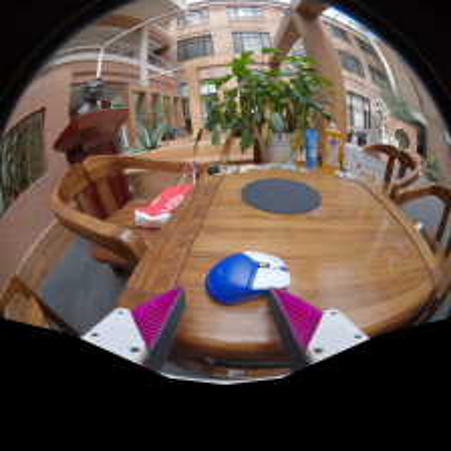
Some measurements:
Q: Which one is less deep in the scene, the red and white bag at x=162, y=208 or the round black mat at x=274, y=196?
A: The round black mat
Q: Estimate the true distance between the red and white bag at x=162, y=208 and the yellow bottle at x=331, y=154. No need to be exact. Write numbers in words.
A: Seventy-five centimetres
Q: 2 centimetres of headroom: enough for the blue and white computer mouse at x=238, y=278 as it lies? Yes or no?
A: No
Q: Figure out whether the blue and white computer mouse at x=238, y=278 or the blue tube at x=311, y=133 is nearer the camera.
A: The blue and white computer mouse
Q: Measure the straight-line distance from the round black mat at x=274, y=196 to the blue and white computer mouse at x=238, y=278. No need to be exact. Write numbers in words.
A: Twenty-nine centimetres
